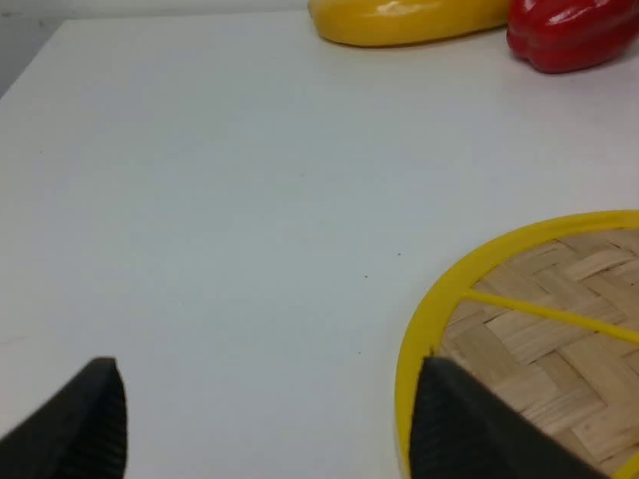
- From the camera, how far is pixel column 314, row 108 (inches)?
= 17.3
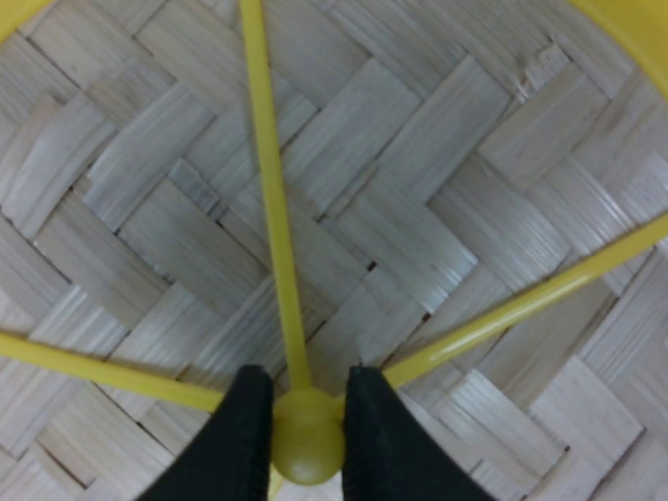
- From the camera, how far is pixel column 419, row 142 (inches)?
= 4.7
